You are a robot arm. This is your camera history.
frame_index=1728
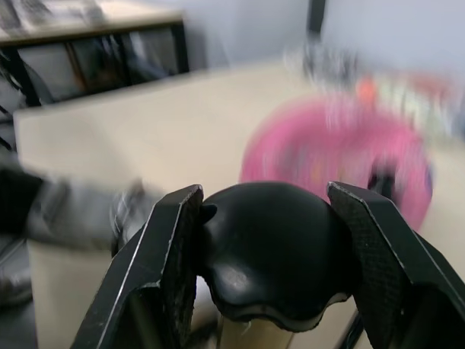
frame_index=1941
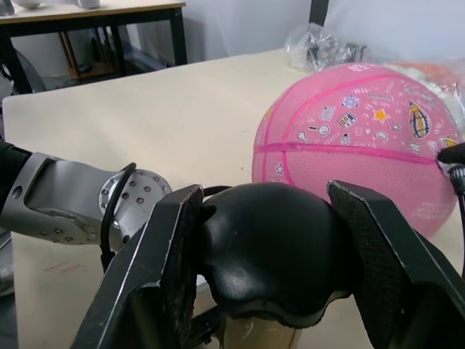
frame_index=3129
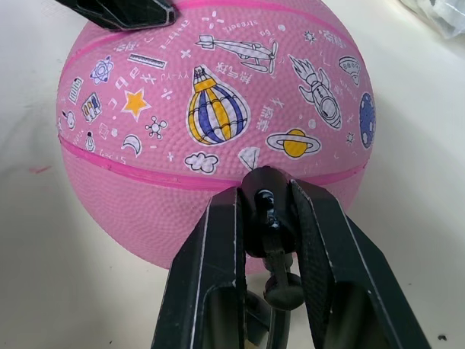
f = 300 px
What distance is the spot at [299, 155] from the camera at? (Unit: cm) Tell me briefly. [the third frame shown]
Maybe 10.6 cm.

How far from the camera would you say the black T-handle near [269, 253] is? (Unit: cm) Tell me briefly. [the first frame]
Somewhere near 7.1 cm.

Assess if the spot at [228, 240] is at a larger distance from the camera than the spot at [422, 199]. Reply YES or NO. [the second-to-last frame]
NO

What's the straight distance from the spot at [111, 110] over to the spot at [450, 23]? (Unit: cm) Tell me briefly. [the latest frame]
Approximately 39.7 cm.

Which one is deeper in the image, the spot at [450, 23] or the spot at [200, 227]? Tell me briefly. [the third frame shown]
I'd go with the spot at [450, 23].

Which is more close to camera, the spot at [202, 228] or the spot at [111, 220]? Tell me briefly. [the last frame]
I'd say the spot at [202, 228].

